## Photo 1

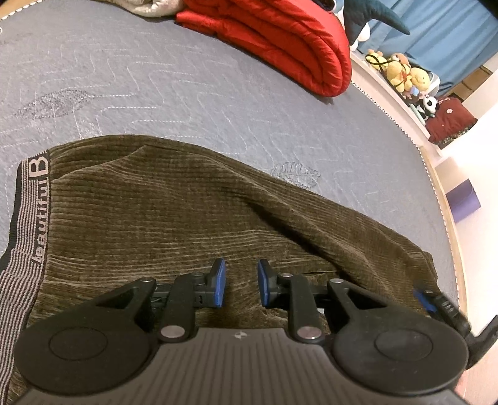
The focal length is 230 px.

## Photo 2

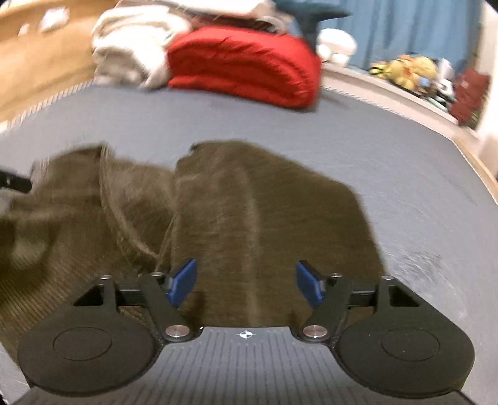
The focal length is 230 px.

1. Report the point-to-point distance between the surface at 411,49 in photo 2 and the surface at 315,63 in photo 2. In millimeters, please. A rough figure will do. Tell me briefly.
Estimated: 1205 millimeters.
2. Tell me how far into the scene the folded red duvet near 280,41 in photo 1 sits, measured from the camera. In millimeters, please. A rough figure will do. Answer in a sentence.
The folded red duvet near 280,41 in photo 1 sits about 523 millimeters away.
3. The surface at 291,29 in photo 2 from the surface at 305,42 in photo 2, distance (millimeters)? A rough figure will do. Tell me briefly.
I'd say 98 millimeters.
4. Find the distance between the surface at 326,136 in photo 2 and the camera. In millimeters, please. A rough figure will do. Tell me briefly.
I'd estimate 582 millimeters.
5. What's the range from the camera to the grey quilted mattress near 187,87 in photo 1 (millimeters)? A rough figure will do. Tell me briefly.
The depth is 389 millimeters.
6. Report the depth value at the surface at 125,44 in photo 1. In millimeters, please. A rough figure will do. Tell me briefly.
Its depth is about 382 millimeters.
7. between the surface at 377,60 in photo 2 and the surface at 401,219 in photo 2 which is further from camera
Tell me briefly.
The surface at 377,60 in photo 2 lies farther out.
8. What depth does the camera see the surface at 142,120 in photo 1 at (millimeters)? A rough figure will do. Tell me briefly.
It's roughly 308 millimeters from the lens.
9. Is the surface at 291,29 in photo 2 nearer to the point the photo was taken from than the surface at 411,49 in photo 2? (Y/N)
Y
